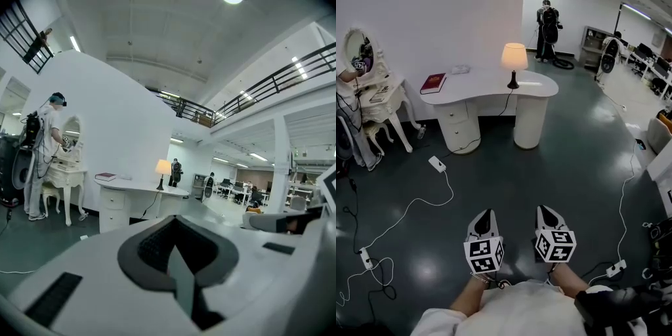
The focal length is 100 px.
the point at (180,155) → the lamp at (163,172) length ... 11.9 ft.
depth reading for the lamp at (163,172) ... 3.8 ft.
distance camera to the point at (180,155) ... 15.3 ft.
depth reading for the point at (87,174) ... 4.6 ft.
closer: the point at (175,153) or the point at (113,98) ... The point at (113,98).
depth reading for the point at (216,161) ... 17.7 ft.
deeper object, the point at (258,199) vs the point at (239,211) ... The point at (258,199).
